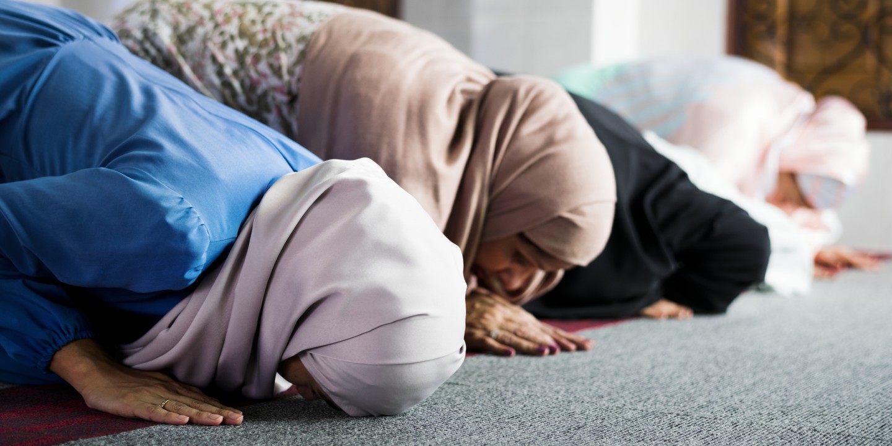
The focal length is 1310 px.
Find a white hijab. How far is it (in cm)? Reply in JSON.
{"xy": [324, 298], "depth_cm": 142.6}
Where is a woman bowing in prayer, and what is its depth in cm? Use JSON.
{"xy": [748, 137], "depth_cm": 294.4}
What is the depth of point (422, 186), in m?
1.80
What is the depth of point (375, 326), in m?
1.41
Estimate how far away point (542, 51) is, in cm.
370.2
